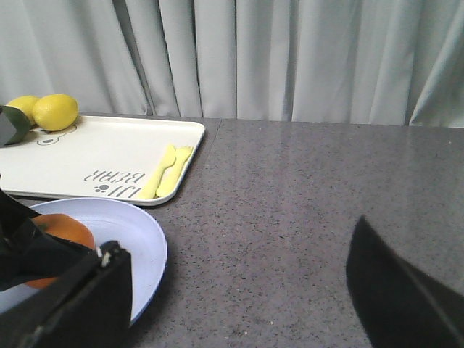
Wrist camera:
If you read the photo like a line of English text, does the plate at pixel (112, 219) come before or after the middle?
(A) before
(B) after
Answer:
A
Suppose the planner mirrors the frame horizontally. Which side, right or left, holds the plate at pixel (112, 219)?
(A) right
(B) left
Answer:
A
